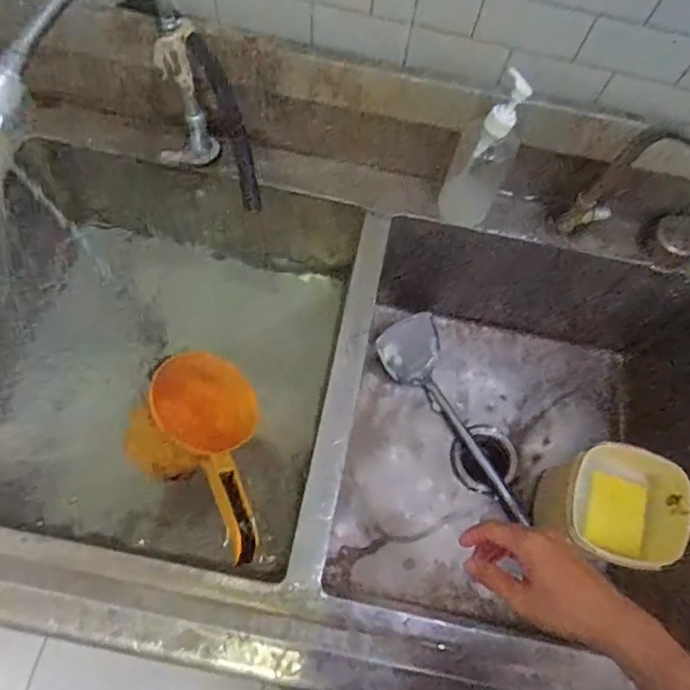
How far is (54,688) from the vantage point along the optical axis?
1.261 meters

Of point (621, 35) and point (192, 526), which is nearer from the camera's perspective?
point (621, 35)

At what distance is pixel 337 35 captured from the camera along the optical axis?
2.243 feet

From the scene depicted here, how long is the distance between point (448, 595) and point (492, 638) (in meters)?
0.292

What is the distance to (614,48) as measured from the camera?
0.613 meters

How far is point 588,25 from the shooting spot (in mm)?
600

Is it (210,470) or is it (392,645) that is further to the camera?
(210,470)

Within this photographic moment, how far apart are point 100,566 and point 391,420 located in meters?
0.518

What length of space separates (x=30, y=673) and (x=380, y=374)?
108.7 centimetres

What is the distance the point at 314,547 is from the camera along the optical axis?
0.592 metres

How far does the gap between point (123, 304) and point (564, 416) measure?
2.462 feet

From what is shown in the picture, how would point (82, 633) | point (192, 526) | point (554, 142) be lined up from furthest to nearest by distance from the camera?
point (192, 526)
point (554, 142)
point (82, 633)

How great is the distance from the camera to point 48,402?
0.653 m

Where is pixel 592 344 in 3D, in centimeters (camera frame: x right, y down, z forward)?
(43.5, -0.1, 95.9)

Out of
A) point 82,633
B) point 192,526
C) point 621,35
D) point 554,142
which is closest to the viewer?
point 82,633

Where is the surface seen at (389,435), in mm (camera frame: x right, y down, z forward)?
(77, 156, 938)

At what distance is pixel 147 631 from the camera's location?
0.543 m

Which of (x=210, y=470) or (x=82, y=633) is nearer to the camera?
(x=82, y=633)

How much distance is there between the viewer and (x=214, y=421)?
2.364 feet

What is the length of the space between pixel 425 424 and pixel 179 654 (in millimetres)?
540

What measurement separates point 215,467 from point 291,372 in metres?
0.201

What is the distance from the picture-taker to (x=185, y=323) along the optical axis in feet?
2.436

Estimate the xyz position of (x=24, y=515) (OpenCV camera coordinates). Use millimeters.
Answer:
(-359, 191, 610)
